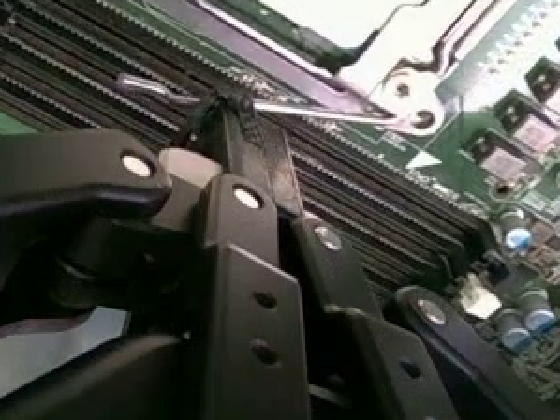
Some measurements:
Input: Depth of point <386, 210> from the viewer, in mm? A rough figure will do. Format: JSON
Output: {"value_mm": 206}
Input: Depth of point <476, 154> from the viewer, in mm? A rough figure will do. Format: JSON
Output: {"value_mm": 195}
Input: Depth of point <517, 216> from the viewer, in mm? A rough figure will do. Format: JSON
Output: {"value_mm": 208}
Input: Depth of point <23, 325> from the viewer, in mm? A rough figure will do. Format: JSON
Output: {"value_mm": 108}
